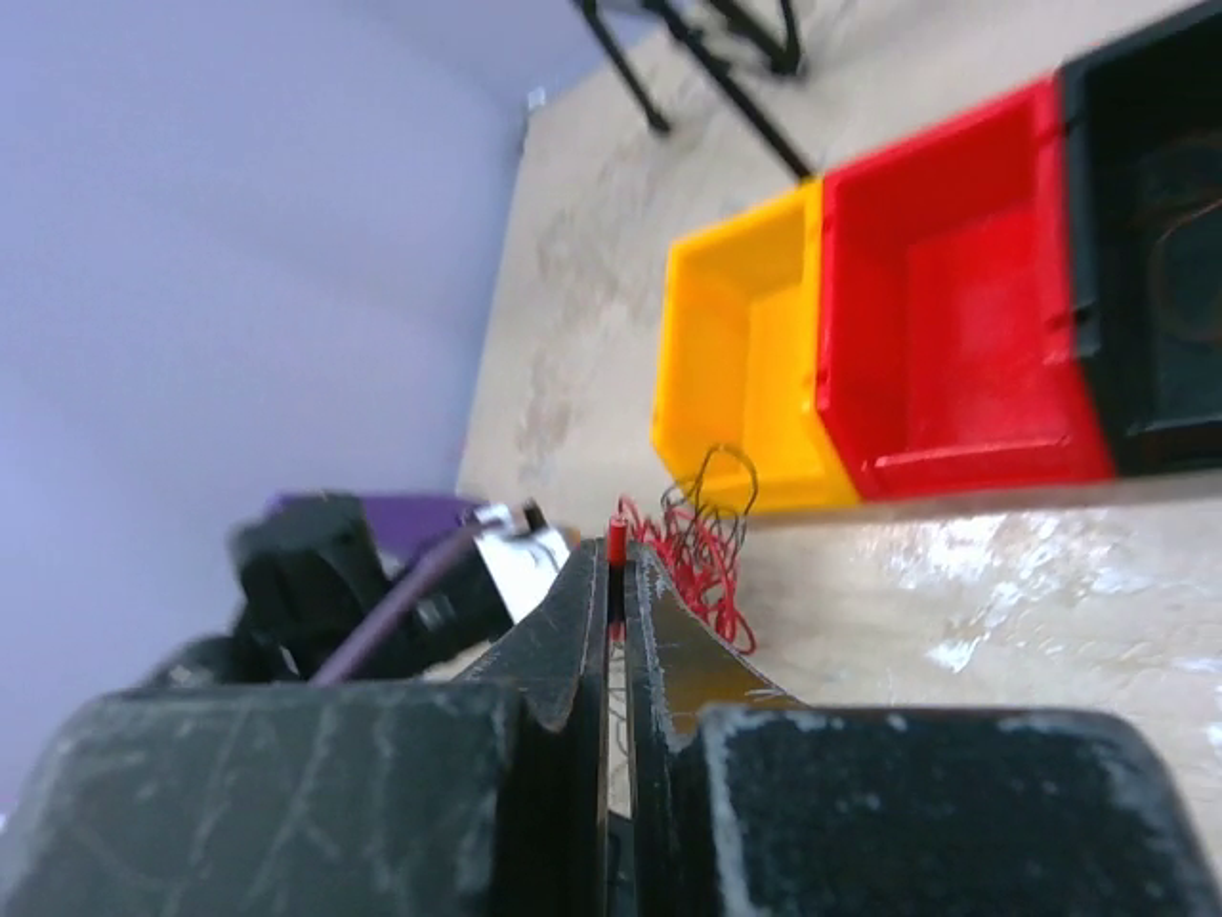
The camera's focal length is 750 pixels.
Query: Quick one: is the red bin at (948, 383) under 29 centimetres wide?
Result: Yes
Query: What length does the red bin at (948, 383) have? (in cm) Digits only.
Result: 17.9
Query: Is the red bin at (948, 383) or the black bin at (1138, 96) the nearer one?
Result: black bin
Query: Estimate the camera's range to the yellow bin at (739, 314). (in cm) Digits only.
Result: 53.3
